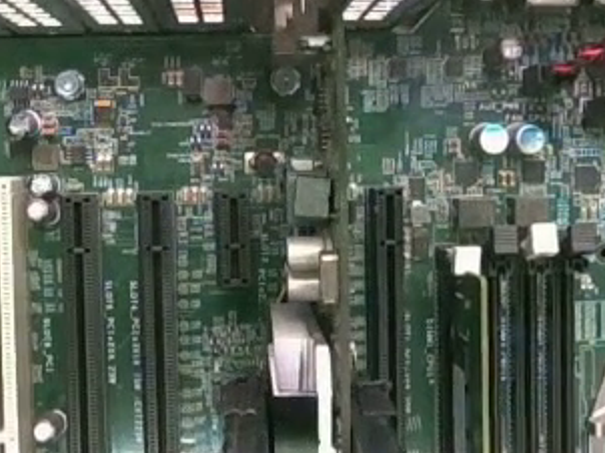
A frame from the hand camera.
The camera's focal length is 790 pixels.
How far back from the lens is the motherboard @ (x=579, y=223) (millimetres)? It may not be in the frame, in which case answer "n/a".
Answer: 205 mm
How far is the surface at (x=383, y=203) from me, looking through this camera (millimetres)?
Answer: 213 mm
